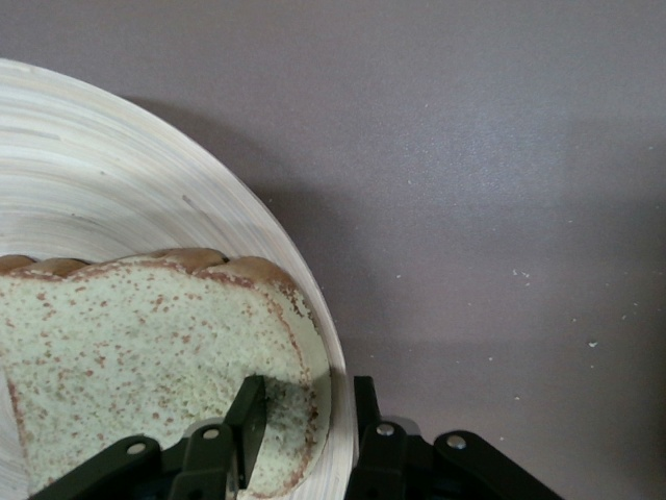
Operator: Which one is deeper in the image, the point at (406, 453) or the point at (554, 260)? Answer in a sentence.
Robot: Between the point at (554, 260) and the point at (406, 453), the more distant from the lens is the point at (554, 260).
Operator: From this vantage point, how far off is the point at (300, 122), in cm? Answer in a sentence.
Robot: In this image, the depth of the point at (300, 122) is roughly 19 cm.
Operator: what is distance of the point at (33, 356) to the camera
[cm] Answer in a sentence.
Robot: The point at (33, 356) is at a depth of 17 cm.
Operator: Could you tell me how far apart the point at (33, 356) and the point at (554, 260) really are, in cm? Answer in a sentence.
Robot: Between the point at (33, 356) and the point at (554, 260), the distance is 24 cm.
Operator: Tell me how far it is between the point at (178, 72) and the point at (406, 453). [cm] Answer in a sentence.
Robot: A string stretched from the point at (178, 72) to the point at (406, 453) would measure 18 cm.
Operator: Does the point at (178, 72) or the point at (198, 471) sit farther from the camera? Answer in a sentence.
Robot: Seen from the camera, of the point at (178, 72) and the point at (198, 471) the further one is the point at (178, 72).
